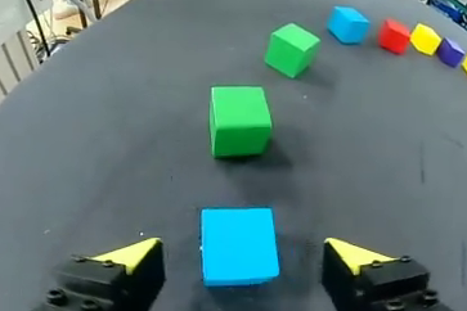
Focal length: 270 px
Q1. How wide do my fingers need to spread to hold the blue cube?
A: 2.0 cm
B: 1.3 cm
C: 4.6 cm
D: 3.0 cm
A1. D

